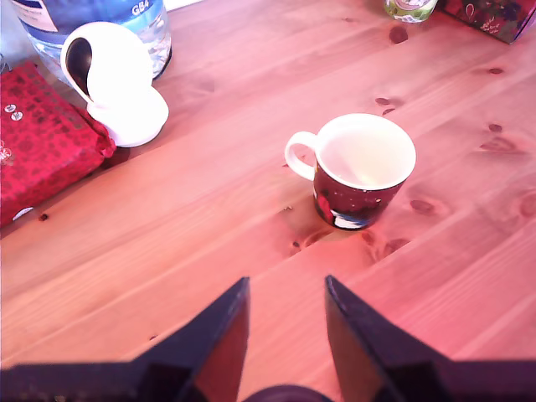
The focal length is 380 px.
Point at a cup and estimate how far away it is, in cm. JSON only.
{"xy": [365, 155], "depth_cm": 36.0}
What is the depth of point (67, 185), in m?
0.37
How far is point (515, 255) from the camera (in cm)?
34.5
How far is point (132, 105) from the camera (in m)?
0.37
